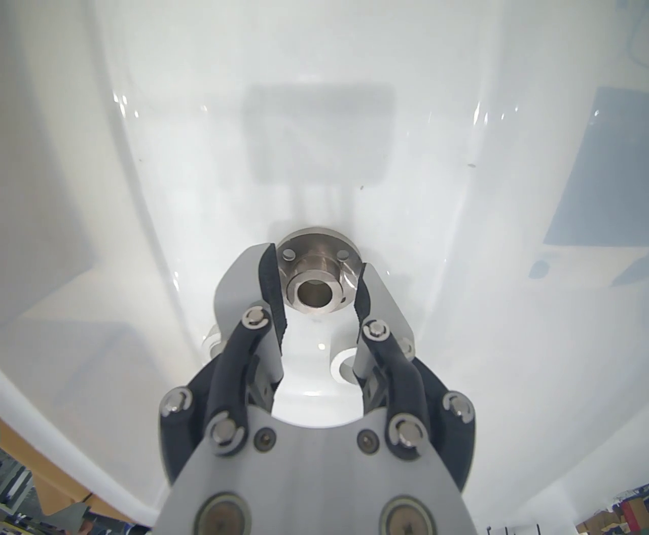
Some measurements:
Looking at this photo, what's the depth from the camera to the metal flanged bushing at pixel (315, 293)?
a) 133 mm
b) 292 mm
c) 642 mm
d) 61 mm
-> a
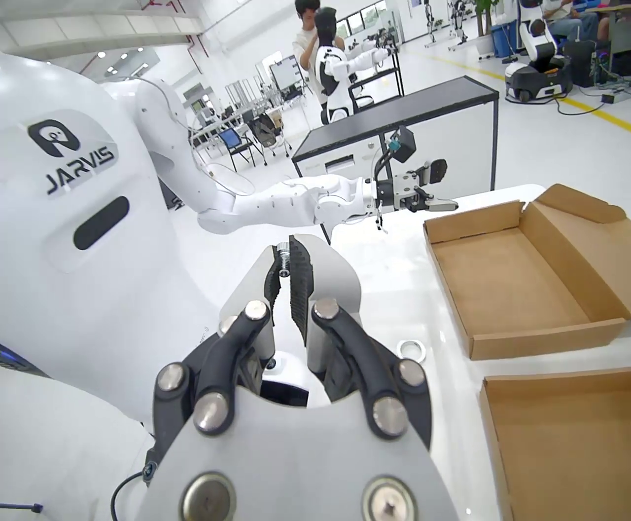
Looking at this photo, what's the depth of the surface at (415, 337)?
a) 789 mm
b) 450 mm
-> b
